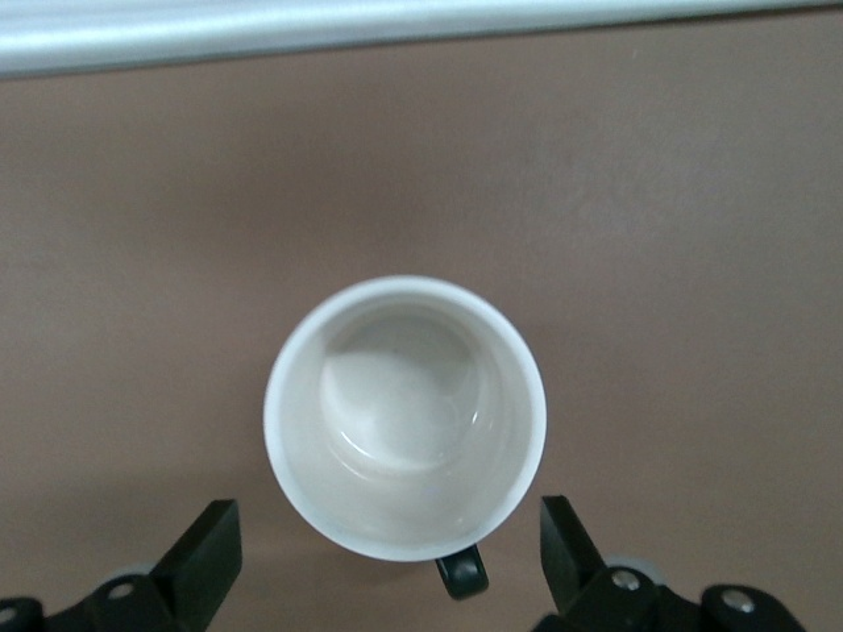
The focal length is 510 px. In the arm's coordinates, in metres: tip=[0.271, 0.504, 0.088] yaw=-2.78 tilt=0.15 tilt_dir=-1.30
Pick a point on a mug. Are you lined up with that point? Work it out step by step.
Mug: pixel (405, 418)
Spot straight below the gripper: (398, 445)
Offset right in the picture: about 0.003 m
Offset up in the picture: about 0.014 m
Picture right, in the arm's axes = (cos(yaw), sin(yaw)) = (cos(-2.78), sin(-2.78)) = (-0.935, -0.354)
Picture up, in the arm's axes = (-sin(yaw), cos(yaw)) = (0.354, -0.935)
Move = offset right * picture right + offset up * picture up = 0.003 * (-0.935, -0.354) + 0.014 * (0.354, -0.935) = (0.002, -0.014) m
Goal = tip + move = (0.271, 0.504) + (0.002, -0.014) = (0.273, 0.490) m
Distance to move = sqrt(0.002^2 + (-0.014)^2) = 0.014 m
Lined up (within 0.02 m)? 0.014 < 0.02, so yes
